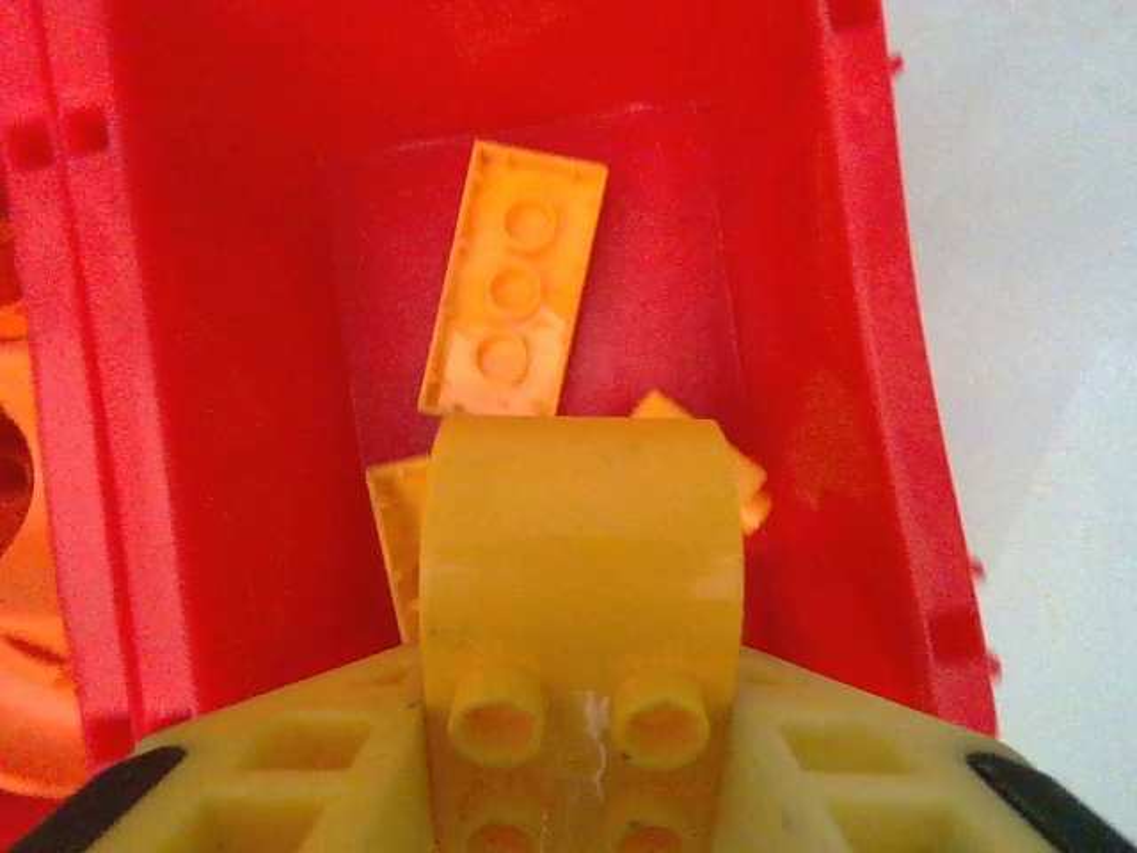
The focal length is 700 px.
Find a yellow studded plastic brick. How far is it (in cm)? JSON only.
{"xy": [530, 205], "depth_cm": 16.5}
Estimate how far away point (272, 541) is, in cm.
12.6
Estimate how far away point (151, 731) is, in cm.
10.0
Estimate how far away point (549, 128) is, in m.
0.17
